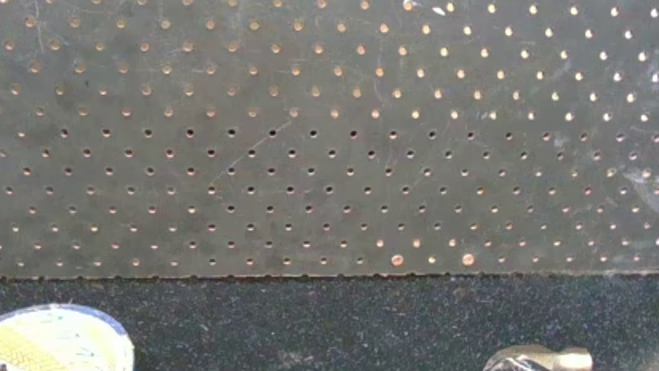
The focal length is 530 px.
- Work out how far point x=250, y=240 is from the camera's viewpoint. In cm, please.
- about 34.9 cm
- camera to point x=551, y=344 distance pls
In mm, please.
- about 337 mm
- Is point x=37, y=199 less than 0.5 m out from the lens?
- yes
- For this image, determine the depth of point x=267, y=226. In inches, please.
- about 13.7 in
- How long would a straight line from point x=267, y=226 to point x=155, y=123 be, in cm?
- about 9.9 cm
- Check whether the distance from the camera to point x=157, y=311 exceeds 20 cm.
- yes
